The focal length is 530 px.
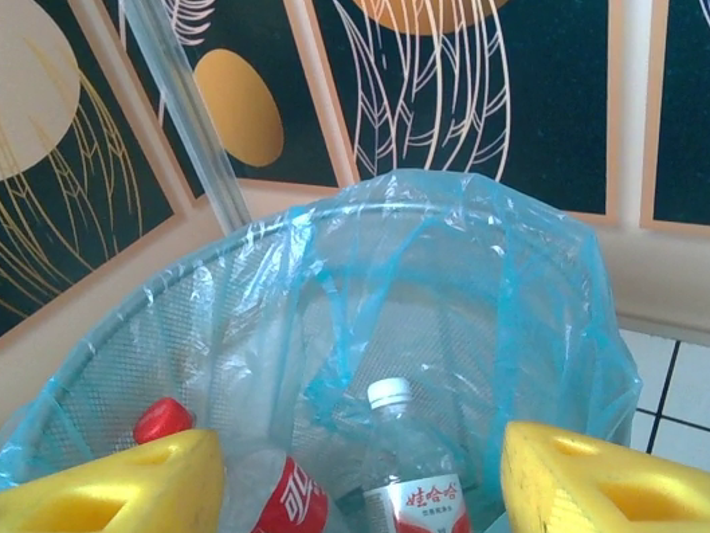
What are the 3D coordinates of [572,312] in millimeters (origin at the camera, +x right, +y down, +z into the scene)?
(92, 19, 225)

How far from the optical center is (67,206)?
2.283ft

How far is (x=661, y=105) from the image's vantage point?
453mm

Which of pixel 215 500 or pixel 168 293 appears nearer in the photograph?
pixel 215 500

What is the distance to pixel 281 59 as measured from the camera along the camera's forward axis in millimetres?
660

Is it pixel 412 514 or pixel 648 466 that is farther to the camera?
pixel 412 514

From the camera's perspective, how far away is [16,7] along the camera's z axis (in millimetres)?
610

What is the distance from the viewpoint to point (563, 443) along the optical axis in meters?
0.081

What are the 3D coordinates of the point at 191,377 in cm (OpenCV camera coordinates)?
(-10.1, 6.9, 32.7)

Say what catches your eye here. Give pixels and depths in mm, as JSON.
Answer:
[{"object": "white-capped bottle", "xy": [408, 496], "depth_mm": 340}, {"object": "red-labelled bottle", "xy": [282, 509], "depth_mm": 316}]

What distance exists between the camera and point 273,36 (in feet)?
2.117

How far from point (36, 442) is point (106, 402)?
0.049 m

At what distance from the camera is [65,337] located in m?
0.719

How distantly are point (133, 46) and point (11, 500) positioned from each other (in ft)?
2.594

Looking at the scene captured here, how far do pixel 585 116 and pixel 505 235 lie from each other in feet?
0.958

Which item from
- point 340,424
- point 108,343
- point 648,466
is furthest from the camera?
point 340,424

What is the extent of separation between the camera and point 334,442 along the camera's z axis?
407mm

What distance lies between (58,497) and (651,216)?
0.562 meters
